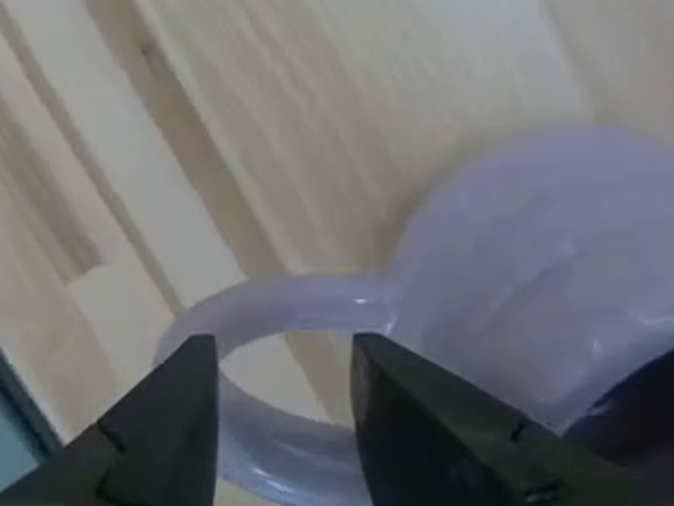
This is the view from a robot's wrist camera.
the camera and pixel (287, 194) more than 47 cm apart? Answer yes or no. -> No.
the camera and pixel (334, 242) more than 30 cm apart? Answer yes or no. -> No.
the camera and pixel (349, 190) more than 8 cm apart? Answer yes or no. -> Yes.
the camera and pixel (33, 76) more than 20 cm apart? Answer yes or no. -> Yes.
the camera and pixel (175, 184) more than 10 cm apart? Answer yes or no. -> Yes.
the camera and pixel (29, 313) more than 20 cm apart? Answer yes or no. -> Yes.
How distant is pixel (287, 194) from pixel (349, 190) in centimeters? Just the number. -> 1.7
